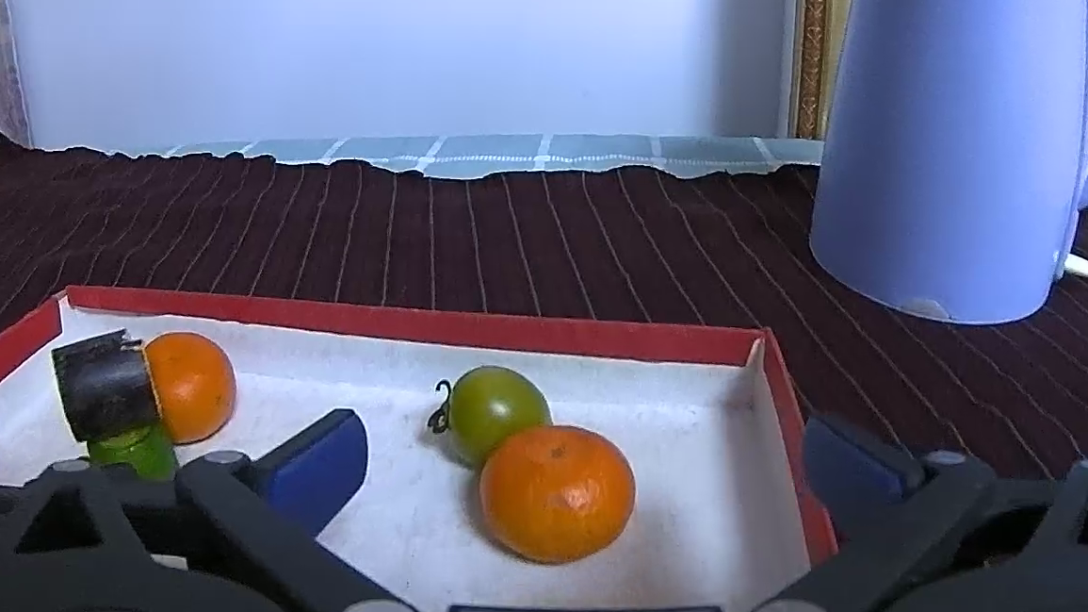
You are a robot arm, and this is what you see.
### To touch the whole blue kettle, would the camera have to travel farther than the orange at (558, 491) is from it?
Yes.

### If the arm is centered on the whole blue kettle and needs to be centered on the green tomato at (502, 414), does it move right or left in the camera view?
Left.

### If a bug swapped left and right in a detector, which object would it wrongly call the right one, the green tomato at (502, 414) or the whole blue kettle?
The green tomato.

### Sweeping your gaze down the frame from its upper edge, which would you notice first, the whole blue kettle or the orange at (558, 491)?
The whole blue kettle.

